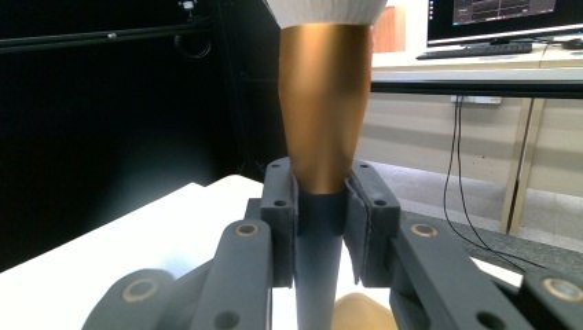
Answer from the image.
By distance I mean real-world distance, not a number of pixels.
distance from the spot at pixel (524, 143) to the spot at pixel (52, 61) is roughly 1695 mm
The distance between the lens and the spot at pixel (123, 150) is 1161 mm.
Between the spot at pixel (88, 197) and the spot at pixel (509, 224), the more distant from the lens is the spot at pixel (509, 224).
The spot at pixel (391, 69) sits 1279 mm from the camera.
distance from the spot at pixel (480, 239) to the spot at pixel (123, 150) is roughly 1550 mm
